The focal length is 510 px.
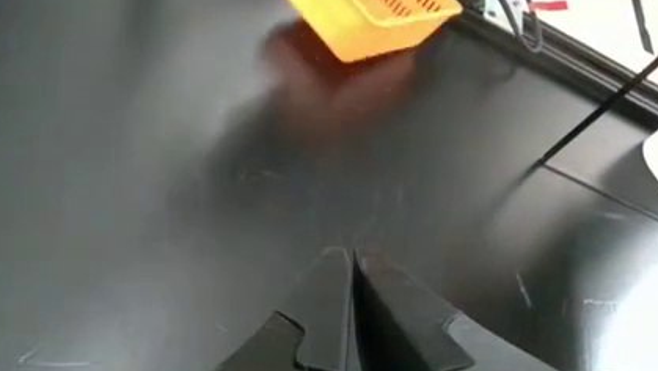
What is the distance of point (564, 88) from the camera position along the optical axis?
1.938 ft

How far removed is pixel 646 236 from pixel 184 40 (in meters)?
0.455

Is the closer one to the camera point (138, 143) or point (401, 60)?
point (138, 143)

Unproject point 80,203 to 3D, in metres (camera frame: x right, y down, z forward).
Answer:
(-0.151, 0.011, 0.305)

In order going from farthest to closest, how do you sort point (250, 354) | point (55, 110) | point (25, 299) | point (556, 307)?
1. point (556, 307)
2. point (55, 110)
3. point (25, 299)
4. point (250, 354)

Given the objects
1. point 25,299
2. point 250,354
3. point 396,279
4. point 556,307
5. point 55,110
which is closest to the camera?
point 250,354

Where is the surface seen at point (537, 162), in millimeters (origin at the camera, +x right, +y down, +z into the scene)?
(198, -22, 494)

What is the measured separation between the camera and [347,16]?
1.434 feet

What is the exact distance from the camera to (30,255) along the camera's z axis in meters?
0.278

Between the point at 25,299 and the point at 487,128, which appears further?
the point at 487,128

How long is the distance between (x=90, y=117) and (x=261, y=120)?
0.122m

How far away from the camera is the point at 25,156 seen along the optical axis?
0.309m

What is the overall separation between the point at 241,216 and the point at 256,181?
0.032 meters

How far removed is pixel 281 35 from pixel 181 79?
116 millimetres

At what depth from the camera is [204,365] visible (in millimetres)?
280

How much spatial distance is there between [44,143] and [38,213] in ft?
0.166

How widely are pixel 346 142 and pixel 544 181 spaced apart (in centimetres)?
19.9

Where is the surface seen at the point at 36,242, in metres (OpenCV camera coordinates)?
(-0.165, 0.032, 0.283)

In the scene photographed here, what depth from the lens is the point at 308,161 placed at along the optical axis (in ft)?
1.283

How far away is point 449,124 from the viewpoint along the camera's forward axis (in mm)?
479

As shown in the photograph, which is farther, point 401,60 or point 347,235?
point 401,60

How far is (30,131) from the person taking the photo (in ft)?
1.047

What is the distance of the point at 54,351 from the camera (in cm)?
25.6
